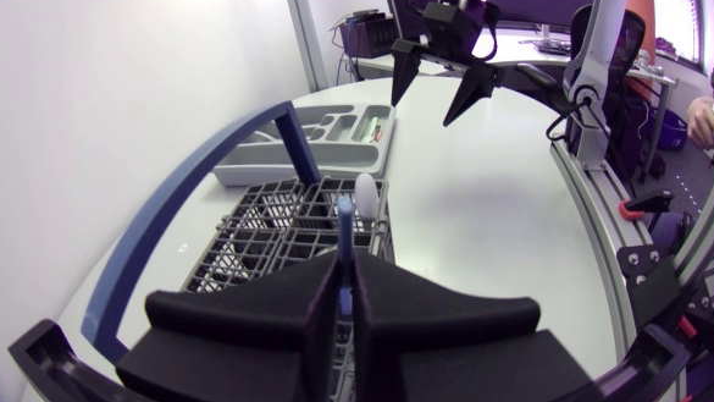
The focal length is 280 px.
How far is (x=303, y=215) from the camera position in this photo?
22.9 centimetres

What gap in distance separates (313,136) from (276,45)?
77.2 cm

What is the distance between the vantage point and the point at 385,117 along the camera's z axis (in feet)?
2.070

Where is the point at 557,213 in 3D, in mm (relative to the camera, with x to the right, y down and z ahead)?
(279, 22, 313)

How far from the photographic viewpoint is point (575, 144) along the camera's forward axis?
33.0 centimetres

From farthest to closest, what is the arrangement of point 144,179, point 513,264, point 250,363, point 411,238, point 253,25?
point 253,25 → point 144,179 → point 411,238 → point 513,264 → point 250,363

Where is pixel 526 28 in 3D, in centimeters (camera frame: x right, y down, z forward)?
(135.0, -131.3, 155.2)

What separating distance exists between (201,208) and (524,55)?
140.2 cm

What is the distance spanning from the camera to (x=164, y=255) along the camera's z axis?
395mm

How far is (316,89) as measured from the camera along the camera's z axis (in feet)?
3.203

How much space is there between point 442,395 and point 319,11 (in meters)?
1.731

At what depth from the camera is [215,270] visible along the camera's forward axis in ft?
0.641

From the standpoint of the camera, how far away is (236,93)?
863 mm

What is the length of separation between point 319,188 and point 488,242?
214 mm

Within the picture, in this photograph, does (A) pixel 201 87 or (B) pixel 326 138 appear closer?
(B) pixel 326 138

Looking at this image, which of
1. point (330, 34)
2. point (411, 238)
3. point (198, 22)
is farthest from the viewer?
point (330, 34)

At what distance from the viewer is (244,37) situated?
2.802ft

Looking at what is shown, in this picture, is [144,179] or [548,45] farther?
[548,45]

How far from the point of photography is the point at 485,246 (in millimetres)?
307

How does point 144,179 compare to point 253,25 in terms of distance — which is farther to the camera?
point 253,25

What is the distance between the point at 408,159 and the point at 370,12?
3.709 feet

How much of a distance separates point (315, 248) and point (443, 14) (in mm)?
284

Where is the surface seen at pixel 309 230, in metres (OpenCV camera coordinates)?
(-0.037, 0.023, 0.212)
